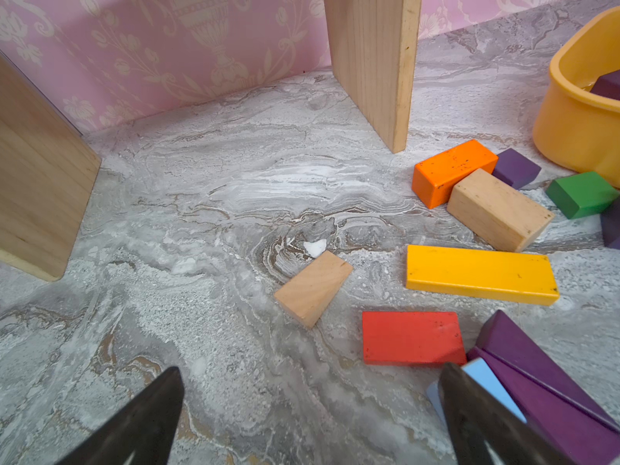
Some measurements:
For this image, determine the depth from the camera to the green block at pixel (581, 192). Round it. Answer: 0.20 metres
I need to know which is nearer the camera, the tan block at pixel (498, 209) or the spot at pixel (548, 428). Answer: the spot at pixel (548, 428)
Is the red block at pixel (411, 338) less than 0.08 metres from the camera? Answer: no
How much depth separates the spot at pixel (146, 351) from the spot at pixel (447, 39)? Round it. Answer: 0.17 metres
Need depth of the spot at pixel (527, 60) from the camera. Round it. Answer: 0.32 metres
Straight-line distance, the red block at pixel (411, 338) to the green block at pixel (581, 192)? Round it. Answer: 0.17 metres
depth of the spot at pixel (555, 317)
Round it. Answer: 0.17 metres
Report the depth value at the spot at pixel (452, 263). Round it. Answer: 0.19 metres
